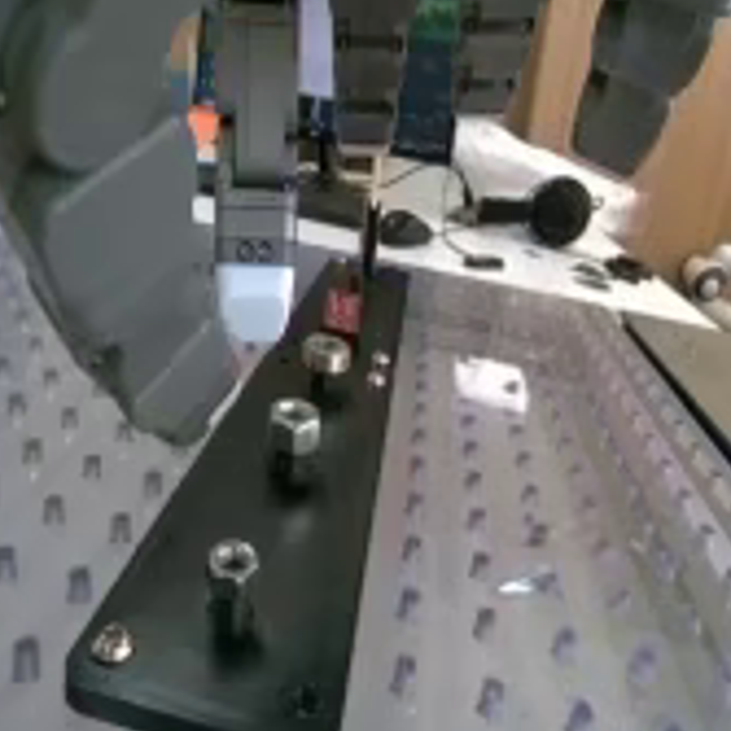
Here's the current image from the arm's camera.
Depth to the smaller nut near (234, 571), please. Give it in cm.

It's about 16.4cm away.

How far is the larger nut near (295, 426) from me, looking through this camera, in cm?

The larger nut near (295, 426) sits about 22.3cm away.

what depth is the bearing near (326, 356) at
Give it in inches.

Its depth is about 11.3in.

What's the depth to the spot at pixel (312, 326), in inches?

Somewhere near 14.3in.

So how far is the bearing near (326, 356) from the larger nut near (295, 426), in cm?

I'd say 6.7cm.

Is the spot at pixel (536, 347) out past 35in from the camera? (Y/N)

N

